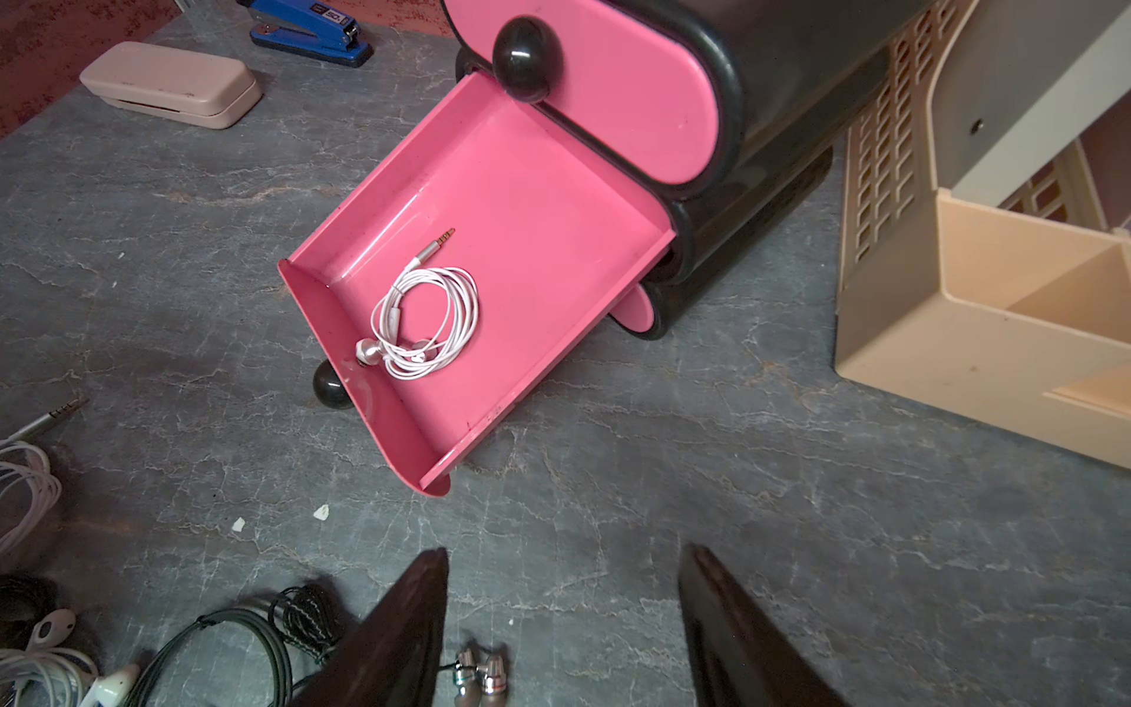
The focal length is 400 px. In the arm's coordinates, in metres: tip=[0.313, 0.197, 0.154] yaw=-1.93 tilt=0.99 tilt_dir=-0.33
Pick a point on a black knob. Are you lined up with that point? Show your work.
Black knob: at (528, 52)
Where the gripper would land, going straight down: (570, 585)
Gap right in the image: about -0.015 m
Gap up in the image: about 0.176 m
Image right, in the arm's axes = (cos(yaw), sin(yaw)) = (cos(-1.93), sin(-1.93)) = (-0.352, -0.936)
Image up, in the arm's axes = (-sin(yaw), cos(yaw)) = (0.936, -0.352)
Move = gap right * image right + gap up * image up = -0.015 * (-0.352, -0.936) + 0.176 * (0.936, -0.352) = (0.170, -0.048) m
Target = tip + move = (0.313, 0.197) + (0.170, -0.048) = (0.483, 0.149) m
Distance to move = sqrt(0.170^2 + (-0.048)^2) = 0.177 m
Lined up (within 0.02 m)? 0.177 >= 0.02, so no
